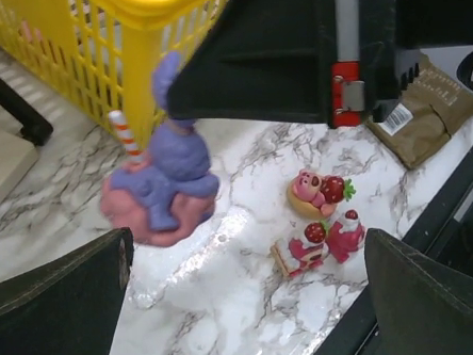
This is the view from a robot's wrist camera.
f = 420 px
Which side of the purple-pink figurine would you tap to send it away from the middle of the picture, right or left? right
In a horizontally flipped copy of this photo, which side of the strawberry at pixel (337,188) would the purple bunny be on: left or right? right
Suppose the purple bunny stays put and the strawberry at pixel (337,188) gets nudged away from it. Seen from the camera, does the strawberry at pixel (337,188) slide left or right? right
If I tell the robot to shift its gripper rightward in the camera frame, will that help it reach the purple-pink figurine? no
